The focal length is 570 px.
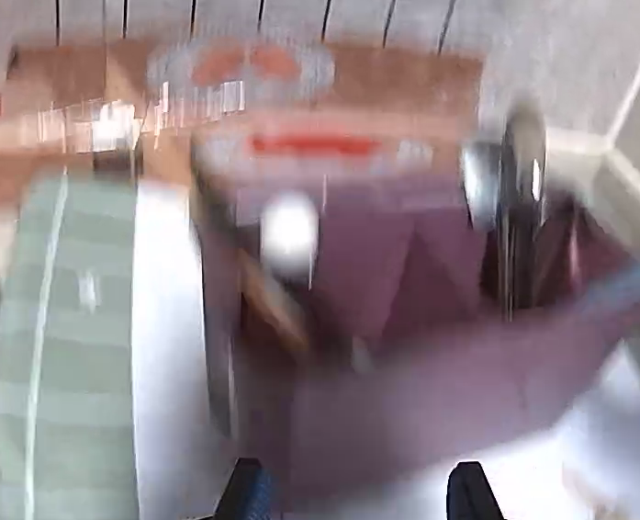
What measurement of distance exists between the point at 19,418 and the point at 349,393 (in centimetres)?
16.0

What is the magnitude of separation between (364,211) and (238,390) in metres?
0.093

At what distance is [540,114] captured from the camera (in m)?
0.415

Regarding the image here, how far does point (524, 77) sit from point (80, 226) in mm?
323

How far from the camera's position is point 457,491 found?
0.098 metres

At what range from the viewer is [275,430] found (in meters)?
0.179

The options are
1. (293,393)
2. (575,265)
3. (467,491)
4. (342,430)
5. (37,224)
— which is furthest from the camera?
(37,224)

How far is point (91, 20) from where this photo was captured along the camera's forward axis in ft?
0.962

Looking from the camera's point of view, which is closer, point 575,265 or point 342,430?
point 342,430

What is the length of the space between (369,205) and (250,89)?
16.4cm

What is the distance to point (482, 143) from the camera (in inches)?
9.96

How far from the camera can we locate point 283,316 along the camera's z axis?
0.210 metres

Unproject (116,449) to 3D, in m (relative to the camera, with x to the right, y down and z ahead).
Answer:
(-0.094, 0.084, 0.236)

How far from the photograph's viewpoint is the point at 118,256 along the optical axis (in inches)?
12.47

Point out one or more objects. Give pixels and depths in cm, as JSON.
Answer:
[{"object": "patterned mat", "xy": [60, 367], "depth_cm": 25.4}]

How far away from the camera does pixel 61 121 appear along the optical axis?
32.9cm

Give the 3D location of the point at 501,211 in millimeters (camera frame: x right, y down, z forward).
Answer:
(83, -23, 250)
